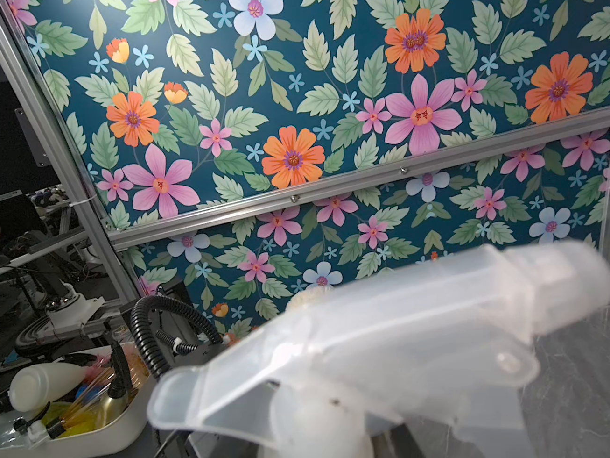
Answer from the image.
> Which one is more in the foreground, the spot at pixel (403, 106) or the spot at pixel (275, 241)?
the spot at pixel (403, 106)
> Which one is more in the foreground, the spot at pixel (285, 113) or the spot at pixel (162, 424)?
the spot at pixel (162, 424)
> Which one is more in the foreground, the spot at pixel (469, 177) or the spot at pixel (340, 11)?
the spot at pixel (340, 11)
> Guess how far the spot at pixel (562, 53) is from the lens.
532 mm
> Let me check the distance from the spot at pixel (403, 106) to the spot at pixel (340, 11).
180 mm
